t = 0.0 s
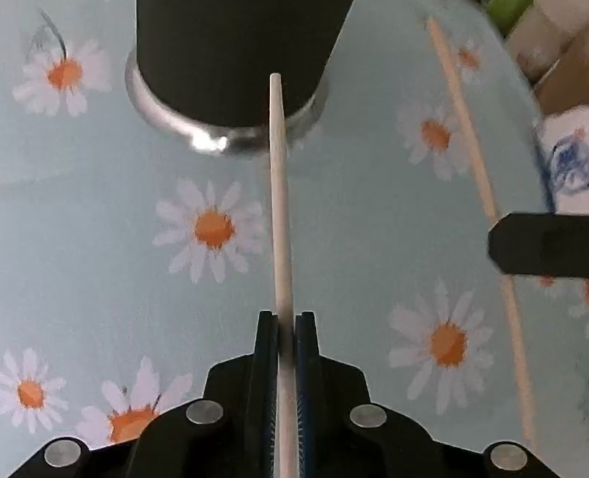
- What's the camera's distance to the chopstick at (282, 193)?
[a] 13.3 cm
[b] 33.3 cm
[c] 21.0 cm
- a
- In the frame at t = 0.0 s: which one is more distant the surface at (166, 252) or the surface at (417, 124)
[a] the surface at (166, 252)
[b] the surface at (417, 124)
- b
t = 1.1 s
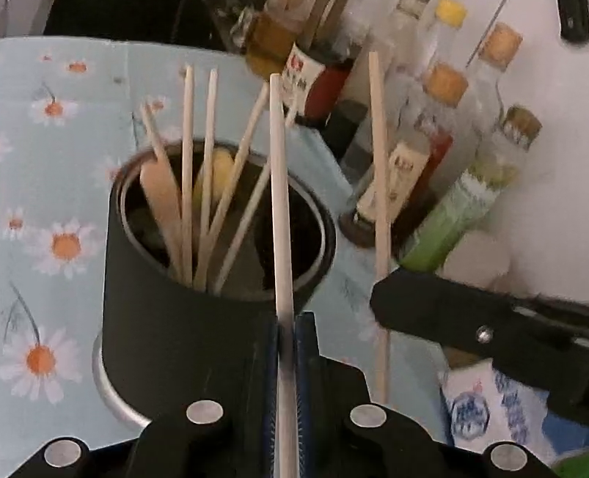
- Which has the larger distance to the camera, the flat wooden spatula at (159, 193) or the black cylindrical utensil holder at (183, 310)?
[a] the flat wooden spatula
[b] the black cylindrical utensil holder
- a
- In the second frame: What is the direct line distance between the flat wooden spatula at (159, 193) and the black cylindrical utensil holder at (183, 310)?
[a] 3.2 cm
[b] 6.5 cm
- b
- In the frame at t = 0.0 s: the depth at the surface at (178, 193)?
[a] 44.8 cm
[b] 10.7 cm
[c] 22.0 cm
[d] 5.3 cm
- c
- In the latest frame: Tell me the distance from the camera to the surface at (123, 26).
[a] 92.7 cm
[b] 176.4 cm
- a
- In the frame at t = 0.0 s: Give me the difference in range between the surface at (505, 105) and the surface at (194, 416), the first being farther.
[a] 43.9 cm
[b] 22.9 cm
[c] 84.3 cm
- b
